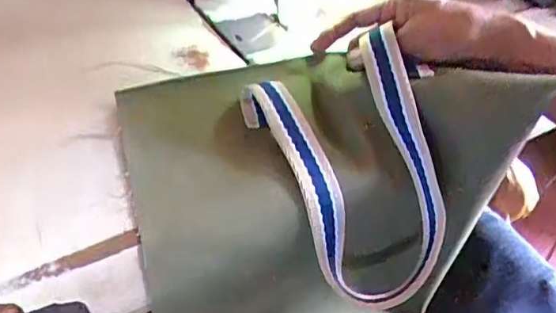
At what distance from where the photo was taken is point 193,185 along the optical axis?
1.215ft

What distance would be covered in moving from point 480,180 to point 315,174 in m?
0.151

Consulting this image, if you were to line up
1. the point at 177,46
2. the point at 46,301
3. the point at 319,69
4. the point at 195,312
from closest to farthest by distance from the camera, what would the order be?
the point at 46,301
the point at 195,312
the point at 319,69
the point at 177,46

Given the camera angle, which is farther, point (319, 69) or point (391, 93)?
point (319, 69)

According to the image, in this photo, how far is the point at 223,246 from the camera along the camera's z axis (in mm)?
362

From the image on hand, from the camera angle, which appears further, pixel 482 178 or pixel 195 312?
pixel 482 178

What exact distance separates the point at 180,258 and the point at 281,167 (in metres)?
0.096

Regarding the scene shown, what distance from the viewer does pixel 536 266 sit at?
21.09 inches

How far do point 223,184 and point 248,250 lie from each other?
0.161 feet

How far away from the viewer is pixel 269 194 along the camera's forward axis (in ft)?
1.224

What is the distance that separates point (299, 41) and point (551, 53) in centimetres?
24.7

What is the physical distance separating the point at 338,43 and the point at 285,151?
134mm

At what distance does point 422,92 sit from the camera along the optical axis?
0.415 meters

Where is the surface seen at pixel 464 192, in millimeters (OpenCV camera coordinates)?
(155, 30, 445)

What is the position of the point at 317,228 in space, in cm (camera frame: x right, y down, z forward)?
(2.8, 5.2, 38.5)

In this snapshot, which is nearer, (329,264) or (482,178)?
(329,264)

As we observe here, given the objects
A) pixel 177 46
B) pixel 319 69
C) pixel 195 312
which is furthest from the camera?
pixel 177 46

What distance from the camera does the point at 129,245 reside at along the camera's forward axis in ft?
1.117

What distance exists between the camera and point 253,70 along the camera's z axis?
44.0 cm

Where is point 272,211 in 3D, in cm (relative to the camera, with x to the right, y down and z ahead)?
(-0.4, 3.8, 36.9)

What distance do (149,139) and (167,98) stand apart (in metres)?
0.043

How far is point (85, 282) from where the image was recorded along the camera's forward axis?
327 mm

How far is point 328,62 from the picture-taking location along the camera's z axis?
47.0cm
